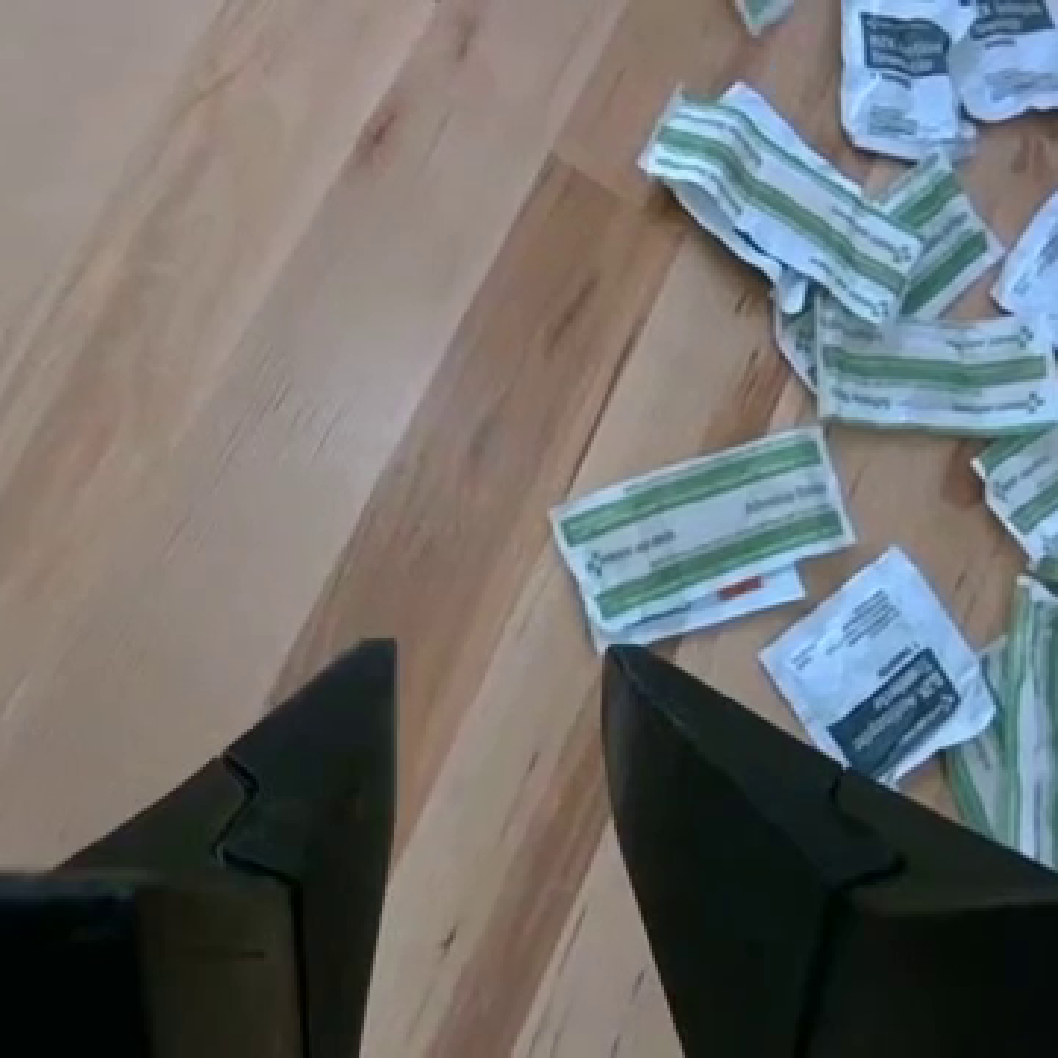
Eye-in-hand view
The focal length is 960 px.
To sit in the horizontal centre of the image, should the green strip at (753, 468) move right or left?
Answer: left
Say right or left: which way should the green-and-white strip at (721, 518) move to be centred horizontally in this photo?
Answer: left
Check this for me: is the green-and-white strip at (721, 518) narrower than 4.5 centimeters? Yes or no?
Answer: yes
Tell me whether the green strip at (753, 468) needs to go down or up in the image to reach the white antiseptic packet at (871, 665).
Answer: down
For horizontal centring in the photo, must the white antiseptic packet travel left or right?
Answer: left
